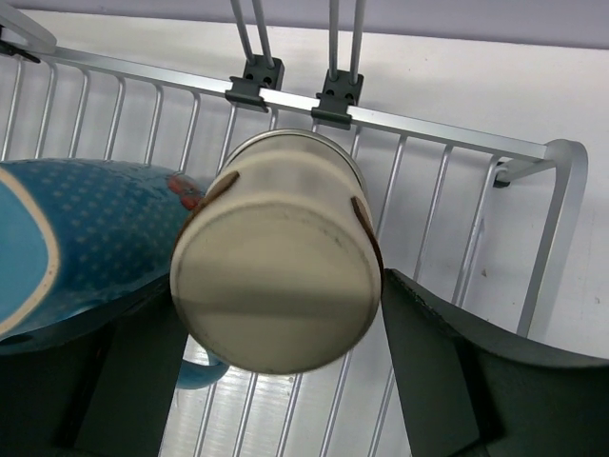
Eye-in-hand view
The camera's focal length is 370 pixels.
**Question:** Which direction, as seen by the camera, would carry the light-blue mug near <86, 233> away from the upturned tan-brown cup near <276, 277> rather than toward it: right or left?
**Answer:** Left.

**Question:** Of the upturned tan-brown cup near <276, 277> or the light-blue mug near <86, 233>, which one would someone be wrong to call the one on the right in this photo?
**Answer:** The light-blue mug.

